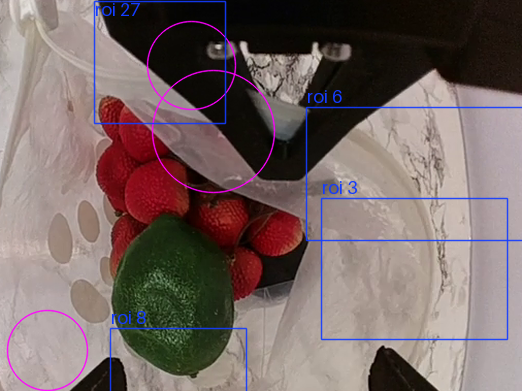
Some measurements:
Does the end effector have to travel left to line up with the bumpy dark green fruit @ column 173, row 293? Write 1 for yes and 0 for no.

1

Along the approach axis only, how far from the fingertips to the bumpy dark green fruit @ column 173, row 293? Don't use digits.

six centimetres

